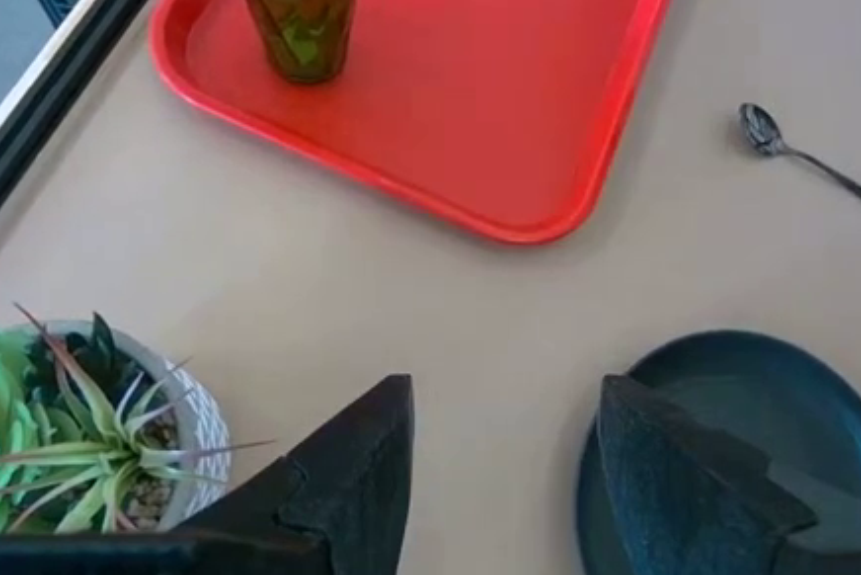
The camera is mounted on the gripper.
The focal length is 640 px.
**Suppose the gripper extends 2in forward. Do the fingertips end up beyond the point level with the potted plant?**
No

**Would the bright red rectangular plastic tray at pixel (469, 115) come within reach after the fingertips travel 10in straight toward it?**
No

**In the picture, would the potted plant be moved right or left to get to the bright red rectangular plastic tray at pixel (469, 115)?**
Right

